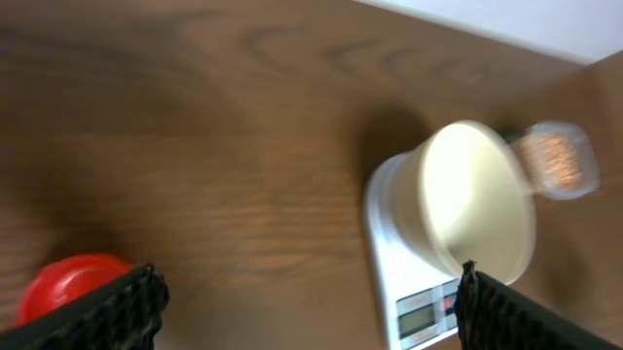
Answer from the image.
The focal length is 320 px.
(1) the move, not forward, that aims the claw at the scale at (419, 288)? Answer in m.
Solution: 0.12 meters right / 0.20 meters down
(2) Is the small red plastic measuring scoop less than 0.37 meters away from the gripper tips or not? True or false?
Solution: True
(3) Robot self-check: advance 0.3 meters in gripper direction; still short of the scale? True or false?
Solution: False
